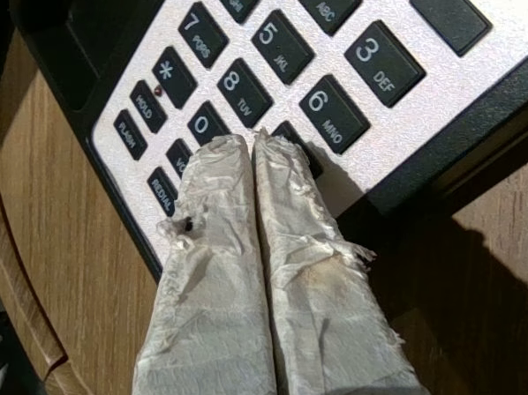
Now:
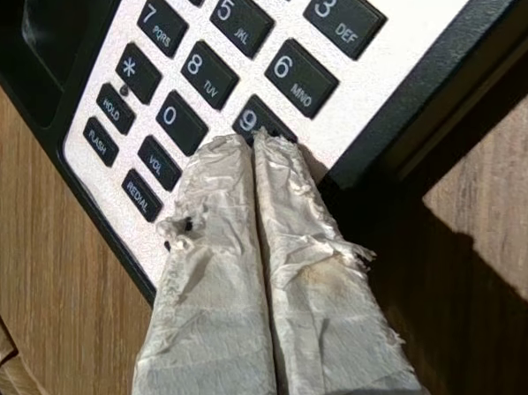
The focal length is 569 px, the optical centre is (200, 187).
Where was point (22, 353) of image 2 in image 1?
[72, 359]
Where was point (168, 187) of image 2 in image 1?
hidden
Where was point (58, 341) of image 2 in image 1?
[112, 350]
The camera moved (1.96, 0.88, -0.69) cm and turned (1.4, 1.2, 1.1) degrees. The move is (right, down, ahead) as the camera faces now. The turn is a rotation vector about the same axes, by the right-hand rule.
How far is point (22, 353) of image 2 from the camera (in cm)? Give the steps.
Same point in image 1: (72, 359)
Lens distortion: small
With the camera's turn undone = (72, 359) rotated by (-1.4, -1.2, -1.1) degrees = (62, 378)
Shift in x = 62 - 22 = 40 px
Pixels from centre = 62 - 200 = -138 px
Depth = (focal length * move right - pixels from centre * move ahead) / shift = (569 * 1.96 - (-138) * (-0.69)) / 40 = (1115.24 - 95.22) / 40 = 1020.02 / 40 = 25.5 cm
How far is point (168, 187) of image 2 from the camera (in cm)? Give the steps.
Same point in image 1: hidden, so can't triangulate
Depth by eye: about 16.3 cm
